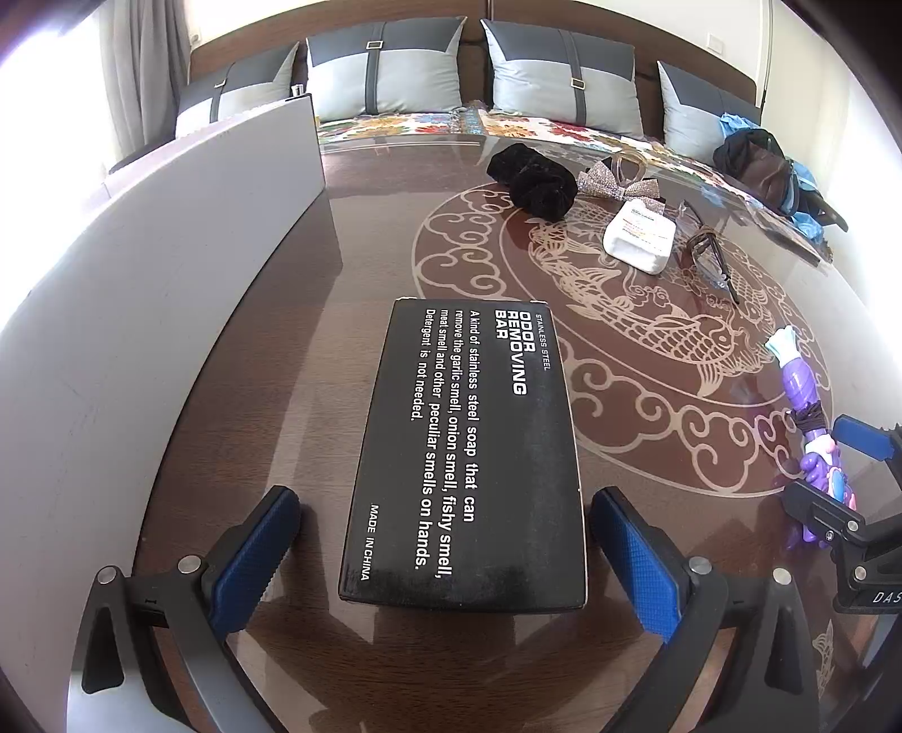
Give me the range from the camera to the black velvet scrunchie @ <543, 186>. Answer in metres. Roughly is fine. About 0.21 metres.
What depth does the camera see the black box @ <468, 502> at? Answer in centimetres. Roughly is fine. About 8 centimetres.
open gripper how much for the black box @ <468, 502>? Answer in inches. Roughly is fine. About 2 inches.
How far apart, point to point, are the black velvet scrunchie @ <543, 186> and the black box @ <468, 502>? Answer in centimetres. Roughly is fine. About 23 centimetres.
